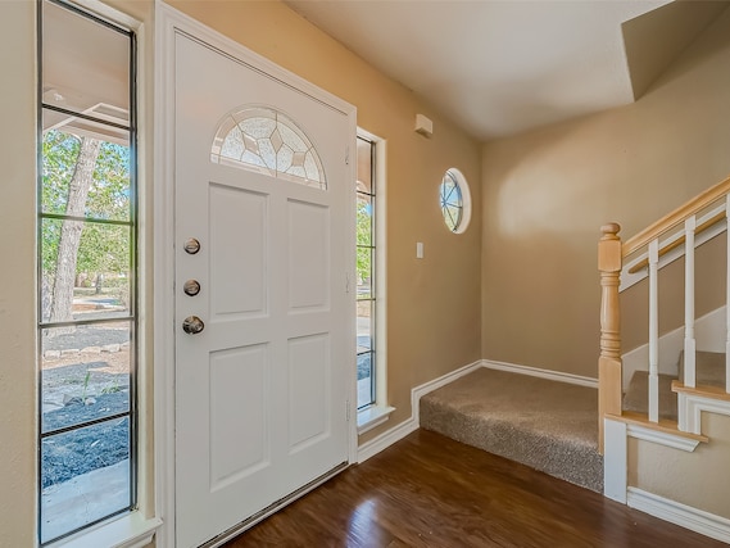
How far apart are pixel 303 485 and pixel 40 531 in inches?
38.3

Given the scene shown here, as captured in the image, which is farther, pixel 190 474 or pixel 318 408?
pixel 318 408

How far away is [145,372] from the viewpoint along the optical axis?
1.15m

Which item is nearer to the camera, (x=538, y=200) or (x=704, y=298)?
(x=704, y=298)

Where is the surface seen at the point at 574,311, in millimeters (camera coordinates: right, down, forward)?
(1661, 297, 2851)

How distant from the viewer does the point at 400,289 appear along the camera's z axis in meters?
2.28

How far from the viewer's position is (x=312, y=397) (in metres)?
1.72

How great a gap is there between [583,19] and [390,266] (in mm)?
1569

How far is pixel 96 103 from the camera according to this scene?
112cm

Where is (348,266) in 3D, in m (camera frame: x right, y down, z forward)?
(-0.09, -0.04, 1.90)

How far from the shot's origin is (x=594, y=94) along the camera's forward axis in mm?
2473

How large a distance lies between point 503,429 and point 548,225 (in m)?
1.75

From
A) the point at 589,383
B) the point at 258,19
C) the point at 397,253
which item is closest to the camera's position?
the point at 258,19

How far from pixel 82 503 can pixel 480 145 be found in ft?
11.7

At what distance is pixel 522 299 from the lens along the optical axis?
3099 mm

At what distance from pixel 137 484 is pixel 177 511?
172mm

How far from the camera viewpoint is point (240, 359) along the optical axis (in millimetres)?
1430

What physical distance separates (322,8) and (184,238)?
1264mm

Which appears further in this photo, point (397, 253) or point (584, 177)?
point (584, 177)

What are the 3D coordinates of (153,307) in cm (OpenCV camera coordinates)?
(-73, 12, 117)

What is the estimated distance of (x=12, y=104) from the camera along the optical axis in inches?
36.0

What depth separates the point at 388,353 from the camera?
2171 millimetres

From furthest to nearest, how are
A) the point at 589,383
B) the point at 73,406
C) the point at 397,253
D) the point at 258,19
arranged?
the point at 589,383 > the point at 397,253 > the point at 258,19 > the point at 73,406
